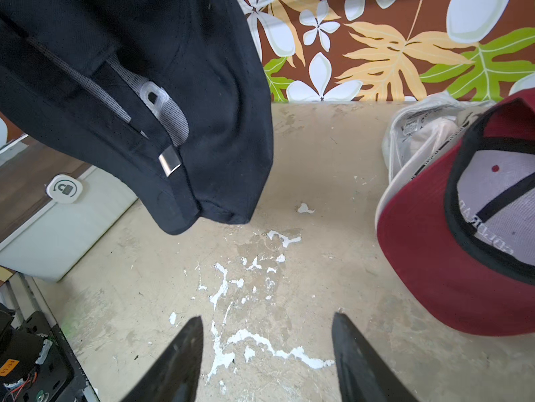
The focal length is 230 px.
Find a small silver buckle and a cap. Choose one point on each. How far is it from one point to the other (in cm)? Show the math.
Small silver buckle: at (170, 161), depth ≈ 18.4 cm
Cap: at (482, 229), depth ≈ 27.0 cm
Offset in the image plane ≈ 34.4 cm
Depth offset = 27.0 - 18.4 = 8.6 cm
Distance = √(offset in the image plane² + depth offset²) = √(34.4² + 8.6²) = 35.5 cm
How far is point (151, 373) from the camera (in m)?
0.065
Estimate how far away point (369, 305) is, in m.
0.284
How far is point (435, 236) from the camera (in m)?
0.257
